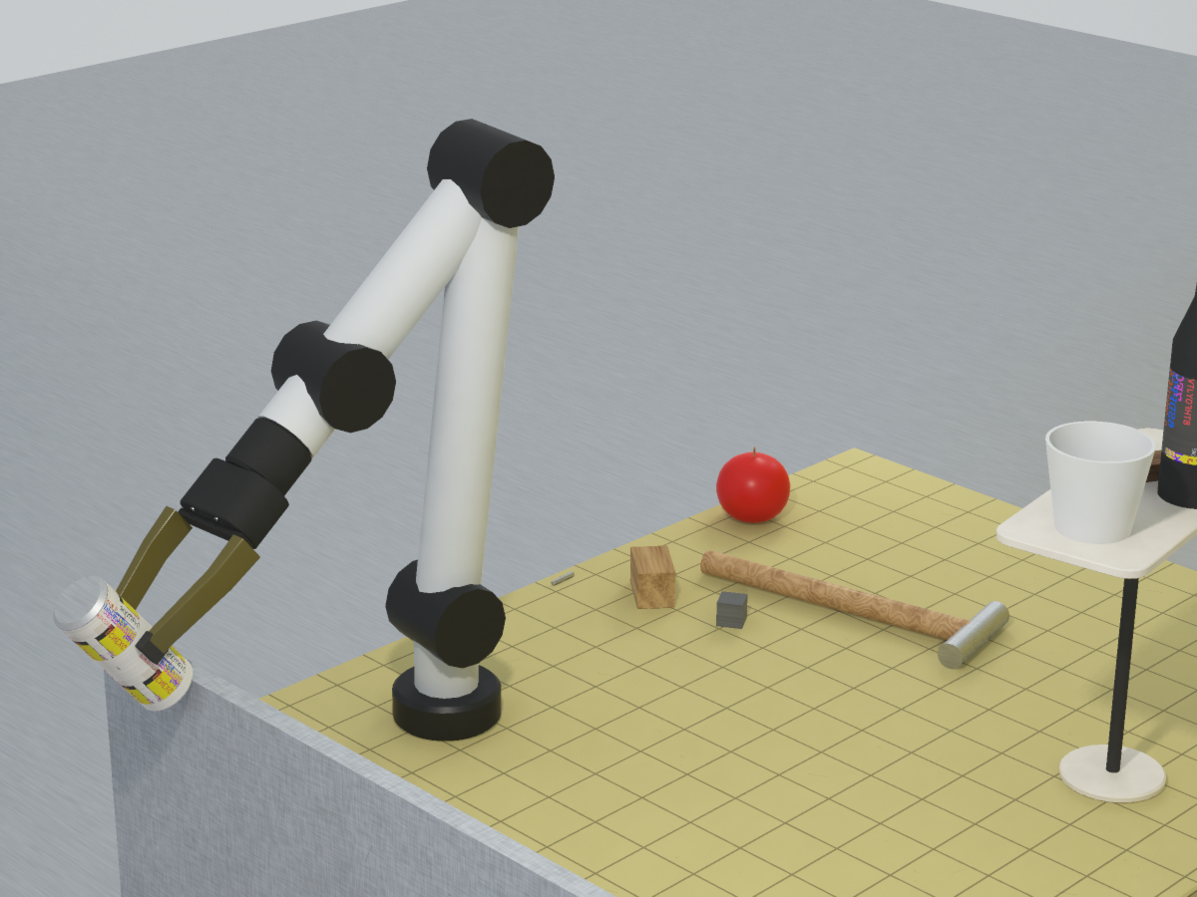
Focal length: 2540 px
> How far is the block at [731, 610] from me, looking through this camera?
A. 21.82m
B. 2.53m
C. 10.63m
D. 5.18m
B
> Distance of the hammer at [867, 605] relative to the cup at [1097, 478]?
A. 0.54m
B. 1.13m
A
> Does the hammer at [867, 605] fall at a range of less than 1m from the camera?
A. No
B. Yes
A
